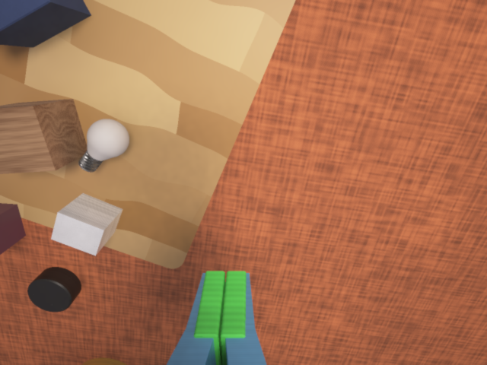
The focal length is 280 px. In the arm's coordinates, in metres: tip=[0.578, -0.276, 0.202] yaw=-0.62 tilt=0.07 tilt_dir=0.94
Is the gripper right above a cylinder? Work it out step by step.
Cylinder: at (54, 289)
Spot straight below the gripper: (239, 165)
Gap right in the image ≈ -0.216 m
Gap up in the image ≈ -0.140 m
Image right, in the arm's axes = (cos(yaw), sin(yaw)) = (cos(-0.62), sin(-0.62)) = (0.814, -0.581)
Image up, in the arm's axes = (-sin(yaw), cos(yaw)) = (0.581, 0.814)
Move = gap right · image right + gap up · image up = -0.216 · (0.814, -0.581) + (-0.140) · (0.581, 0.814) = (-0.257, 0.012) m
Goal = tip + move = (0.578, -0.276) + (-0.257, 0.012) = (0.321, -0.264) m
Length of the move = √((-0.257)² + 0.012²) = 0.257 m
Lined up (within 0.02 m)? 0.257 ≥ 0.02, so no
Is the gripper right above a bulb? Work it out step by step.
Bulb: at (103, 143)
Spot straight below the gripper: (239, 165)
Gap right in the image ≈ -0.116 m
Gap up in the image ≈ 0.034 m
Image right, in the arm's axes = (cos(yaw), sin(yaw)) = (cos(-0.62), sin(-0.62)) = (0.814, -0.581)
Image up, in the arm's axes = (-sin(yaw), cos(yaw)) = (0.581, 0.814)
Move = gap right · image right + gap up · image up = -0.116 · (0.814, -0.581) + 0.034 · (0.581, 0.814) = (-0.075, 0.095) m
Goal = tip + move = (0.578, -0.276) + (-0.075, 0.095) = (0.503, -0.181) m
Length of the move = √((-0.075)² + 0.095²) = 0.121 m
Lined up (within 0.02 m)? 0.121 ≥ 0.02, so no
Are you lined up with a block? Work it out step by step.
Block: at (86, 223)
Spot straight below the gripper: (239, 165)
Gap right in the image ≈ -0.145 m
Gap up in the image ≈ -0.042 m
Image right, in the arm's axes = (cos(yaw), sin(yaw)) = (cos(-0.62), sin(-0.62)) = (0.814, -0.581)
Image up, in the arm's axes = (-sin(yaw), cos(yaw)) = (0.581, 0.814)
Move = gap right · image right + gap up · image up = -0.145 · (0.814, -0.581) + (-0.042) · (0.581, 0.814) = (-0.142, 0.050) m
Goal = tip + move = (0.578, -0.276) + (-0.142, 0.050) = (0.436, -0.226) m
Length of the move = √((-0.142)² + 0.050²) = 0.151 m
Lined up (within 0.02 m)? 0.151 ≥ 0.02, so no
